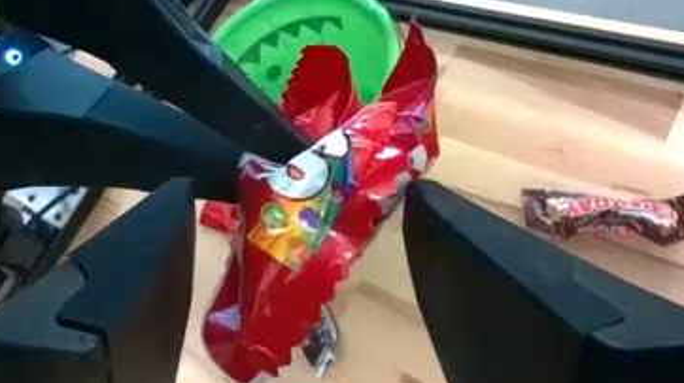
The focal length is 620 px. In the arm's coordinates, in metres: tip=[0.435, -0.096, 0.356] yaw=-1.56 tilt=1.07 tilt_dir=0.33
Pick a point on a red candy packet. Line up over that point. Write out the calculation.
Red candy packet: at (318, 199)
Where the gripper would land: (317, 213)
Offset right in the image ~ 0.004 m
Offset up in the image ~ -0.001 m
Image right, in the arm's axes = (cos(yaw), sin(yaw)) = (cos(-1.56), sin(-1.56)) = (0.011, -1.000)
Image up, in the arm's axes = (-sin(yaw), cos(yaw)) = (1.000, 0.011)
Move = offset right * image right + offset up * image up = 0.004 * (0.011, -1.000) + (-0.001) * (1.000, 0.011) = (-0.001, -0.004) m
Goal = tip + move = (0.435, -0.096) + (-0.001, -0.004) = (0.434, -0.100) m
Distance to move = sqrt((-0.001)**2 + (-0.004)**2) = 0.004 m
Lined up already (within 0.02 m)? 0.004 < 0.02, so yes
